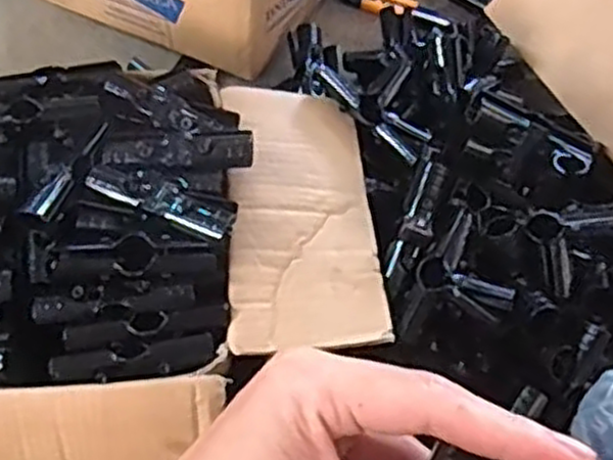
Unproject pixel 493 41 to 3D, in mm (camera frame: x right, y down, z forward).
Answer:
(201, -204, 834)

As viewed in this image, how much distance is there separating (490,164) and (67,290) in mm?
415

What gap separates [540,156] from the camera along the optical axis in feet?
2.532

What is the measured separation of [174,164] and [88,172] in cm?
7.3

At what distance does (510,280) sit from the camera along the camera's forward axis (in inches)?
28.53

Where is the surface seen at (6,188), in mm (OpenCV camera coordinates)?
(-254, -36, 658)

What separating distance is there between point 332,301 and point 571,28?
409 mm

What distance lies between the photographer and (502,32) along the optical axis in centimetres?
86.6

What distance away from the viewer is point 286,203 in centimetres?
71.4

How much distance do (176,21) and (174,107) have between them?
0.168 meters

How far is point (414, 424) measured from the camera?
246mm

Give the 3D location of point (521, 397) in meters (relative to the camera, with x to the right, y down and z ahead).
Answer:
(0.183, 0.139, 0.700)

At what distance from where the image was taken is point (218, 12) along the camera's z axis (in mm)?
797

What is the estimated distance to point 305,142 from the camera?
0.746 metres

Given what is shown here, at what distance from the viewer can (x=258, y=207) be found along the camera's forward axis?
703 millimetres

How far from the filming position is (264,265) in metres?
0.691
